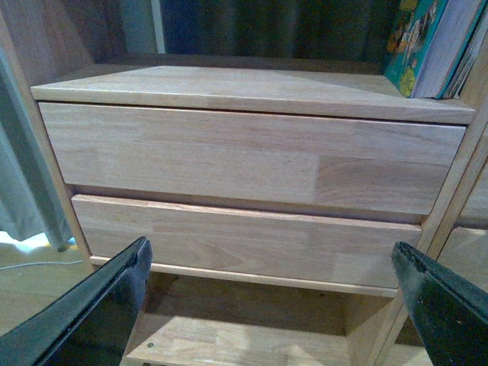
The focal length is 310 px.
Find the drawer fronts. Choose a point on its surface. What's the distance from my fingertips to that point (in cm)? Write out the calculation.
Where the fingertips would meet: at (270, 251), depth ≈ 10.2 cm
Drawer fronts: at (252, 156), depth ≈ 40.6 cm
Forward = object depth − fingertip depth = 40.6 − 10.2 = 30.4 cm
Right of the fingertips ≈ 0.2 cm
Down from the fingertips ≈ -6.1 cm
Straight-line distance = √(forward² + right² + down²) = √(30.4² + 0.2² + (-6.1)²) = 31.0 cm
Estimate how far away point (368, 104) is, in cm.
35.4
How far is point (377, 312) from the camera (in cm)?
60.9
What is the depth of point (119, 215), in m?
0.496
